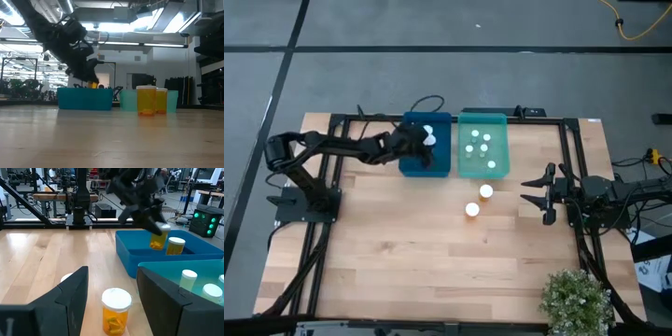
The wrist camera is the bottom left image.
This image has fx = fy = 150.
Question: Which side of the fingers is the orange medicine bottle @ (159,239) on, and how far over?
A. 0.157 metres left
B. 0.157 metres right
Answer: B. 0.157 metres right

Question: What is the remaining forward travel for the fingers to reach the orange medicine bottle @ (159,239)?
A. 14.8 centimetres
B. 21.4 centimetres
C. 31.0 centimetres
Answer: C. 31.0 centimetres

